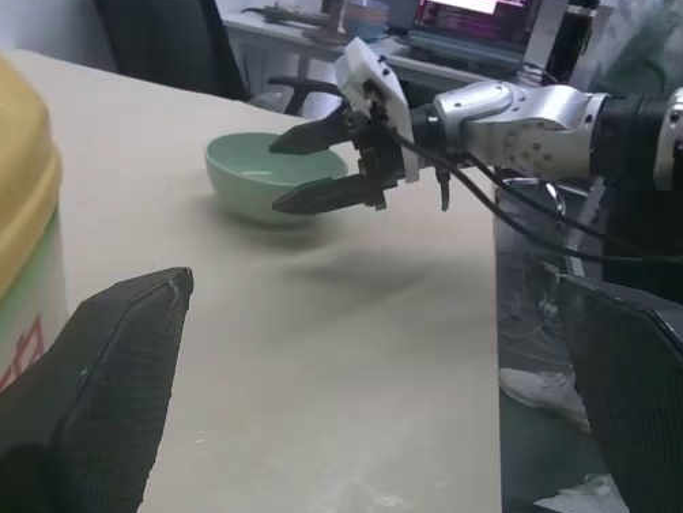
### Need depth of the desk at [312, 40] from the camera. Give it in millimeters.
1275 millimetres

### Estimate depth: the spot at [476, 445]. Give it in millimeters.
316 millimetres

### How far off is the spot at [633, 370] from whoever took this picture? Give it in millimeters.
76 millimetres

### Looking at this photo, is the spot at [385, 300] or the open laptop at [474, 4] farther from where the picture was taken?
the open laptop at [474, 4]

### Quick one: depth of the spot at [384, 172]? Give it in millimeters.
403 millimetres

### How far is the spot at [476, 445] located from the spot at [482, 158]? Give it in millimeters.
213 millimetres

